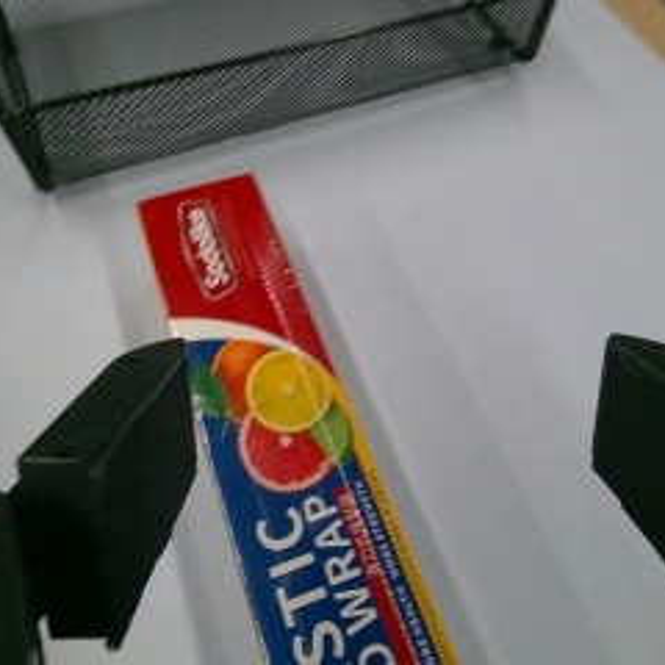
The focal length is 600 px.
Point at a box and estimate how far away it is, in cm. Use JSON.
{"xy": [336, 591], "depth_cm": 17.5}
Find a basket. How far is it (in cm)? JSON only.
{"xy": [137, 103], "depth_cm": 28.9}
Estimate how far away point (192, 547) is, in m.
0.236
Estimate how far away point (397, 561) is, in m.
0.180
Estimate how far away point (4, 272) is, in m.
0.294
